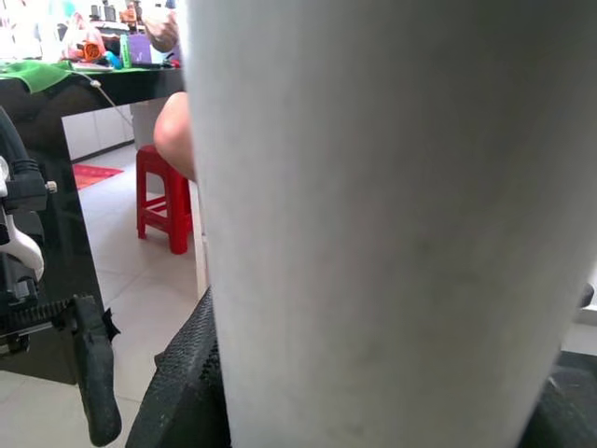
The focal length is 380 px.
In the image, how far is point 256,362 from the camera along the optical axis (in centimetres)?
6.0

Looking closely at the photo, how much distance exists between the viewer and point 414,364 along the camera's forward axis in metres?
0.052

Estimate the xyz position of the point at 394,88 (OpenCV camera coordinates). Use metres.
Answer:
(0.011, -0.014, 0.041)

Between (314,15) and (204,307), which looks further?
(204,307)

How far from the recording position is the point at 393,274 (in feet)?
0.156

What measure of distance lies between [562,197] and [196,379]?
6.0 cm

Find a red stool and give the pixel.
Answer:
[163, 200]

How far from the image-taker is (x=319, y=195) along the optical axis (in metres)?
0.047

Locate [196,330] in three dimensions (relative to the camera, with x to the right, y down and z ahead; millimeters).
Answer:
(-18, 21, 70)

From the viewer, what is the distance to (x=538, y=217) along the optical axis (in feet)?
0.150

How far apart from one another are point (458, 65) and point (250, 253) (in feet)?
0.115

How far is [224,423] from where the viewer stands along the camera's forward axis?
66 millimetres

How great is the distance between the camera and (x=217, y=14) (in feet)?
0.149

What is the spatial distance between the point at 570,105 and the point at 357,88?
0.078 ft

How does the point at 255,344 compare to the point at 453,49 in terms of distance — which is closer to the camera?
the point at 453,49

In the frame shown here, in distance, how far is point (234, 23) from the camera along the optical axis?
45 millimetres
